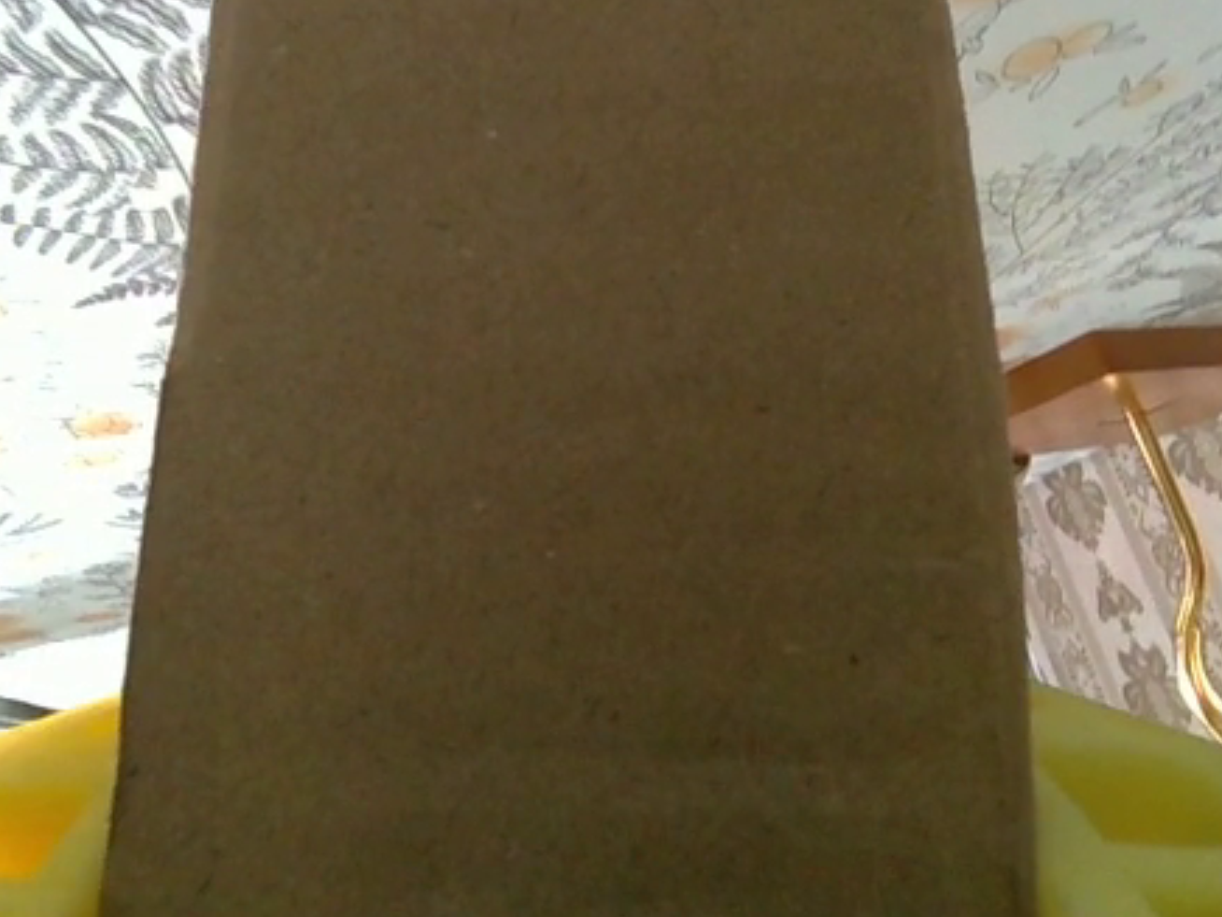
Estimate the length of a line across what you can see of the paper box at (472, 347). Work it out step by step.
Actual size ≈ 5.4 cm
Endpoints: (175, 347), (993, 347)
Size in pixels = 993 - 175 = 818 px
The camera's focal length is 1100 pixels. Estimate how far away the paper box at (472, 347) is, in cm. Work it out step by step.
Distance from the camera = focal length · actual size / size in pixels = 1100 · 5.4 / 818 = 7.3 cm
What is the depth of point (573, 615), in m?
0.07
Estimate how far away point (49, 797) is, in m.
0.08
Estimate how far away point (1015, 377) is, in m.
0.44
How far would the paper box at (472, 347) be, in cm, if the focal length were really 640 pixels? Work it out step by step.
Distance from the camera = focal length · actual size / size in pixels = 640 · 5.4 / 818 = 4.2 cm
